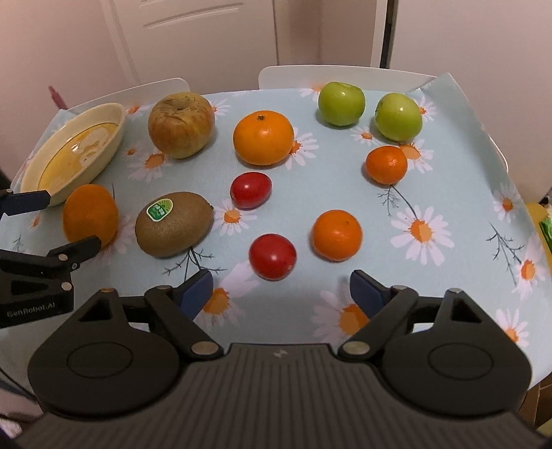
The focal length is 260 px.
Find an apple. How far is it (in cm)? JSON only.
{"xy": [342, 102], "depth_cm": 24.8}
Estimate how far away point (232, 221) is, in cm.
21.2
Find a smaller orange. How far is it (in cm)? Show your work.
Pixel: (336, 234)
Edge pixels: (314, 224), (360, 247)
Apparent size = sqrt((360 - 314)**2 + (247 - 224)**2) = 51 px
True size ~ 3.6 cm
Depth = focal length * true size / apparent size = 260 * 3.6 / 51 = 18.4 cm
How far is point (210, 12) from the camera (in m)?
0.858
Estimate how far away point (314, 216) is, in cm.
21.0
